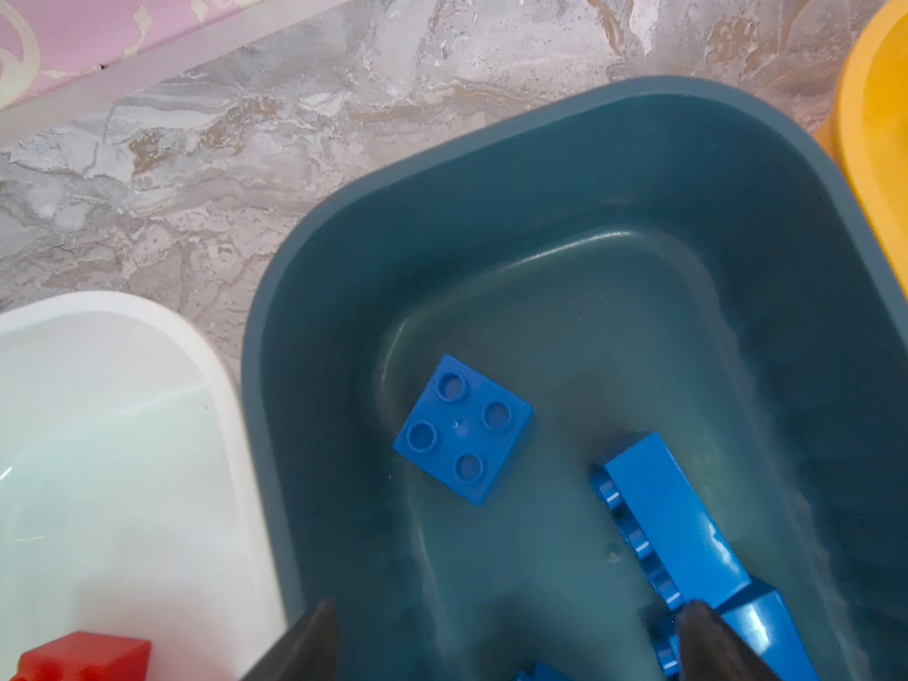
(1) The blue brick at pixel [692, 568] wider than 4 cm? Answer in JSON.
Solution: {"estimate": false}
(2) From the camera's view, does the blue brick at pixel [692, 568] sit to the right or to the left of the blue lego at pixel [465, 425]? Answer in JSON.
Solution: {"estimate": "right"}
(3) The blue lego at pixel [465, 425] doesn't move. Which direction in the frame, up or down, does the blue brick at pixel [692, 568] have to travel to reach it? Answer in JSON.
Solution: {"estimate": "up"}
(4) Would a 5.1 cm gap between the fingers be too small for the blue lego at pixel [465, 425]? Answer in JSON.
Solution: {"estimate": false}
